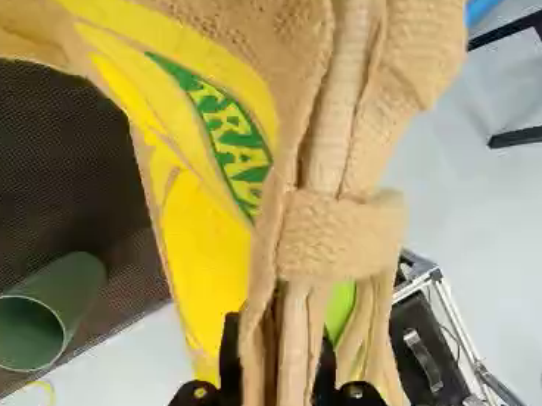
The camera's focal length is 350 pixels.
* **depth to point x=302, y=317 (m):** 0.119
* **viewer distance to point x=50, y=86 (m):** 0.474
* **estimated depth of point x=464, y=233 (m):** 1.264
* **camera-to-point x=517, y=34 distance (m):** 1.199
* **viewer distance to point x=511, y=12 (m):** 1.186
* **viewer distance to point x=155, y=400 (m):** 1.232
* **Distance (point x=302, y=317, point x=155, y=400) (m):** 1.383
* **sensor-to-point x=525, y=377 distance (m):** 1.375
